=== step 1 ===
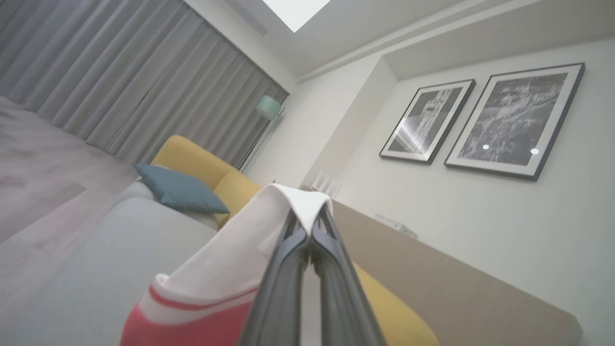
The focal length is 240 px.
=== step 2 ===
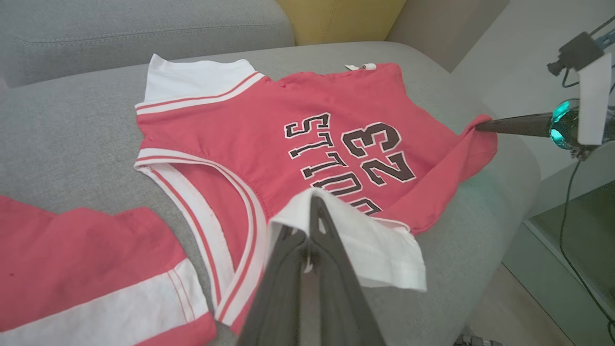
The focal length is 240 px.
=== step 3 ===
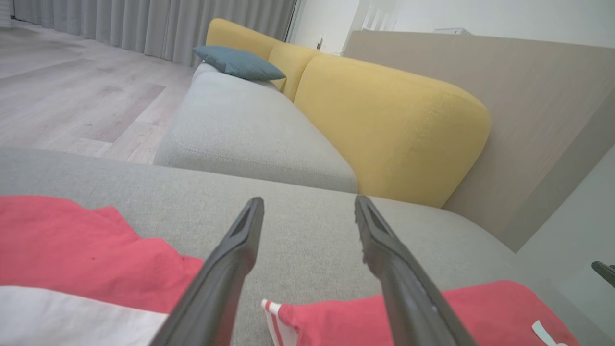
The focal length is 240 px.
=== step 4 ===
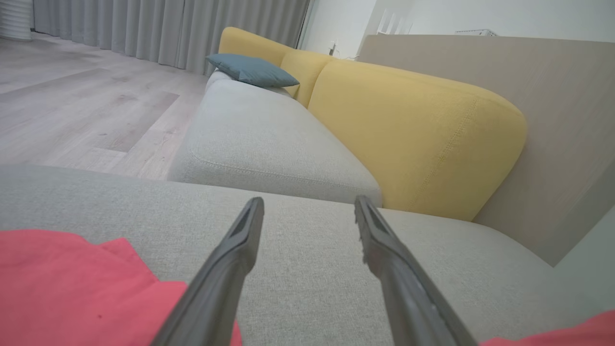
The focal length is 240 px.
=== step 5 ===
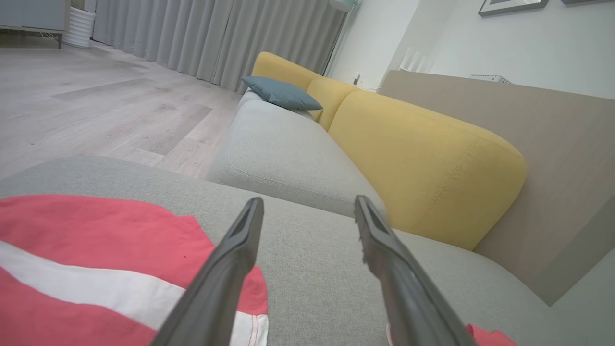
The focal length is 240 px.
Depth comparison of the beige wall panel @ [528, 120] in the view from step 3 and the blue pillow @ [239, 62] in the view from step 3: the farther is the blue pillow.
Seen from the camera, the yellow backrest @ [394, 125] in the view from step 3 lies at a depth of 0.70 m.
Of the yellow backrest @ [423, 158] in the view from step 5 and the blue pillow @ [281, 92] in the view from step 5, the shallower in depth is the yellow backrest.
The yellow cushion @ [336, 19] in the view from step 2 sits 0.58 m from the camera.
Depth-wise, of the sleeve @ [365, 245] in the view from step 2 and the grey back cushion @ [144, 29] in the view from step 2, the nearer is the sleeve.
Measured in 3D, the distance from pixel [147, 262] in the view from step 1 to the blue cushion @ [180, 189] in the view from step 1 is 0.78 m.
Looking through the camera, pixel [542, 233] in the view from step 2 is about 0.68 m away.
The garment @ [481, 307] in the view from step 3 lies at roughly 0.31 m from the camera.
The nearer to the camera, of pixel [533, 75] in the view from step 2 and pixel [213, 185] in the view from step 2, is pixel [213, 185] in the view from step 2.
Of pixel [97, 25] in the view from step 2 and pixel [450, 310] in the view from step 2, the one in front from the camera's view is pixel [450, 310] in the view from step 2.
